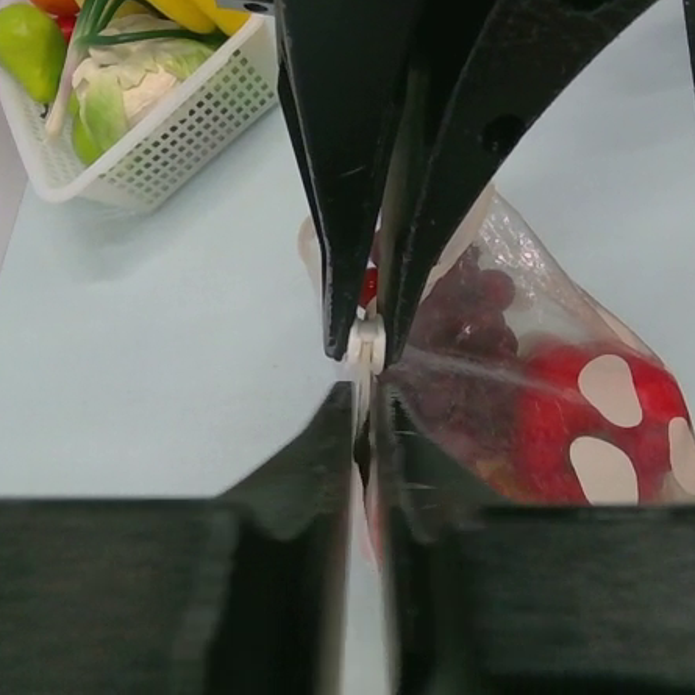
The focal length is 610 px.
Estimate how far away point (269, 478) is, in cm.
8.8
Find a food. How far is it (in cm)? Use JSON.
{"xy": [25, 39], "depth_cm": 58.5}
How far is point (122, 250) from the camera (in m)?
0.61
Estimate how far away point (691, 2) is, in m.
0.46
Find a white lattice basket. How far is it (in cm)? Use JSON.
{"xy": [205, 113], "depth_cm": 53.3}
